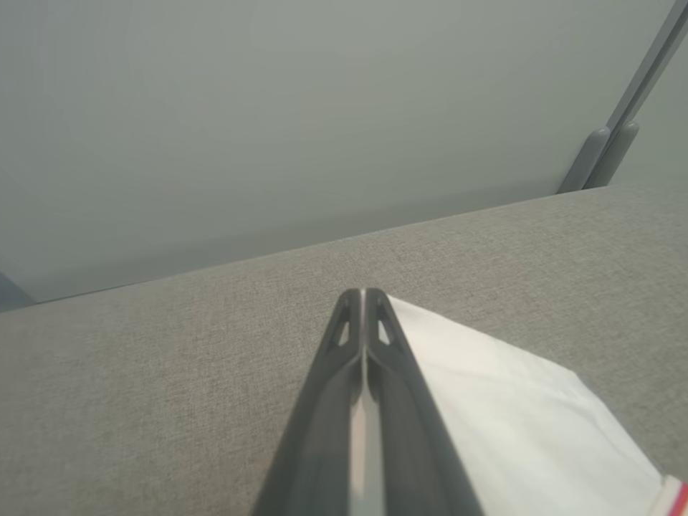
Query: Give me the range from the camera to the spot at pixel (29, 375). Measure in inches. A rough figure will do. Spell it out.
Result: Six inches
Query: camera to the spot at pixel (225, 114) distance pls
Measure in inches. A rough figure will do. Spell it out.
Result: Fifteen inches
Query: The spot at pixel (269, 268) is how far from the camera? Measure in inches. A rough figure will do. Spell it out.
Result: Eight inches
Query: The spot at pixel (625, 111) is further than the spot at pixel (615, 353) by how much? Measure in inches. A rough figure will do. Spell it out.
Result: Fourteen inches
Query: What depth does the camera see the spot at pixel (5, 82) at? Measure in inches. A rough figure will do. Spell it out.
Result: Twelve inches
